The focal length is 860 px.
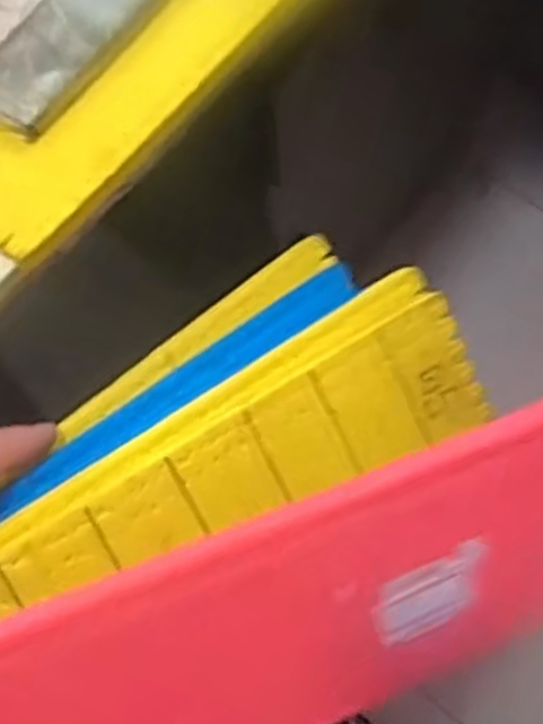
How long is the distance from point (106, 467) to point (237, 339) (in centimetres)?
8.5

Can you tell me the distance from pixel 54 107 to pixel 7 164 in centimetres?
3.1

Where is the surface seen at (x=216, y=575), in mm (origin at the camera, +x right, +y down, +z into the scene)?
(-17, 65, 265)

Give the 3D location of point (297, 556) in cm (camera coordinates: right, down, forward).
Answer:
(0.8, 6.1, 27.4)

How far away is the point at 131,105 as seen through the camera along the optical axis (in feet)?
1.16

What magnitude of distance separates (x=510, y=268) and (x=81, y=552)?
0.91 m

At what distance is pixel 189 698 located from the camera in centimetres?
27.3

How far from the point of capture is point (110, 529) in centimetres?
32.2

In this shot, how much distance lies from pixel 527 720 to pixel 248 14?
0.81 meters

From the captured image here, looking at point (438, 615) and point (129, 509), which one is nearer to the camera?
point (438, 615)

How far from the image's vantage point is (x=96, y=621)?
258 mm

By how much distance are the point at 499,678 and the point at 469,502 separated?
2.421ft

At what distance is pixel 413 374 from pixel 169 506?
0.12m

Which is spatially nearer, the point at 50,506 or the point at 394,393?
the point at 50,506

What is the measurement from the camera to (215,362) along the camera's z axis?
381 mm

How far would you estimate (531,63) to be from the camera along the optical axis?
1.02m

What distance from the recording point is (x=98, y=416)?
368 mm

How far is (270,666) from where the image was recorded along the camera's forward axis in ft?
0.92

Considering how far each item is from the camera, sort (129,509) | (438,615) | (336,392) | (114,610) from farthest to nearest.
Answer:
(336,392), (129,509), (438,615), (114,610)

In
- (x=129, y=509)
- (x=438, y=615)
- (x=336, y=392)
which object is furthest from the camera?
(x=336, y=392)

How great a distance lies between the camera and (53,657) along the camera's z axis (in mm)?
258

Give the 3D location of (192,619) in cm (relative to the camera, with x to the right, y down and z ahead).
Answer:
(-2.4, 7.9, 26.6)

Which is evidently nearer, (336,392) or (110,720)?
(110,720)
